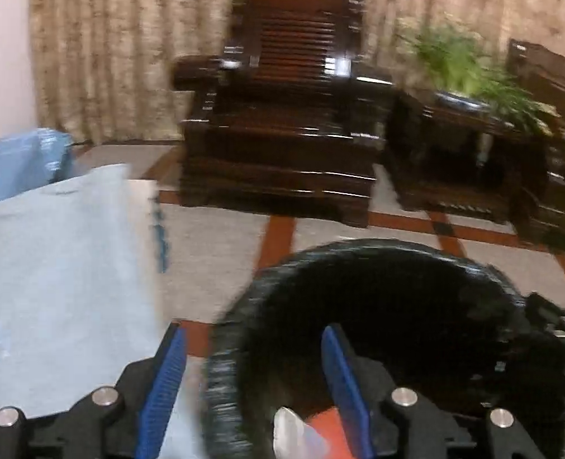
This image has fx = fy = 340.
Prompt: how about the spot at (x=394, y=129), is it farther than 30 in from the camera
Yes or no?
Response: Yes.

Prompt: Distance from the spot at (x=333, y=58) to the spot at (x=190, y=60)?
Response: About 79 cm.

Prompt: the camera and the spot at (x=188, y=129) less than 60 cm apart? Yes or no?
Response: No.

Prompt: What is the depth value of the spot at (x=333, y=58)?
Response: About 162 cm.

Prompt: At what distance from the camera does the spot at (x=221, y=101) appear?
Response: About 138 cm.

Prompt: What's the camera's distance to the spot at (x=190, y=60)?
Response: About 120 cm.

